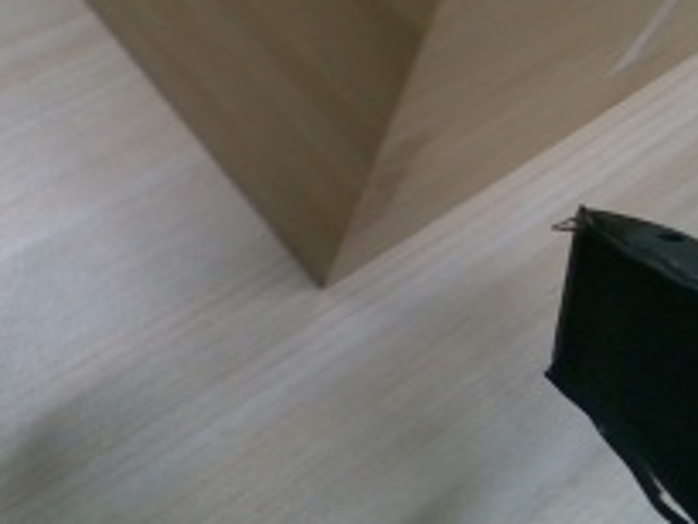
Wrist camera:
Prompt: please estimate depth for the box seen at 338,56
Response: Approx. 9.2 cm.

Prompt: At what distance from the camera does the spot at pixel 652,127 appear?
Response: Approx. 16.3 cm.

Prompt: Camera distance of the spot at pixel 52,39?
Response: Approx. 14.4 cm.

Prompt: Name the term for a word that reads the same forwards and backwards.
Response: A palindrome

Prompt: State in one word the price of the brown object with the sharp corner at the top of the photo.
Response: Unknown

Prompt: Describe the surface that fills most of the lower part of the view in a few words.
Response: Pale, wood-grained surface

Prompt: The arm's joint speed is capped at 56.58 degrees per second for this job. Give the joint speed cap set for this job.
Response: 56.58 degrees per second

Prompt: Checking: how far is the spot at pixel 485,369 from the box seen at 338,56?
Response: Approx. 6.2 cm.

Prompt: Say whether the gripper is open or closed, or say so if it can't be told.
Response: Can't tell from this view

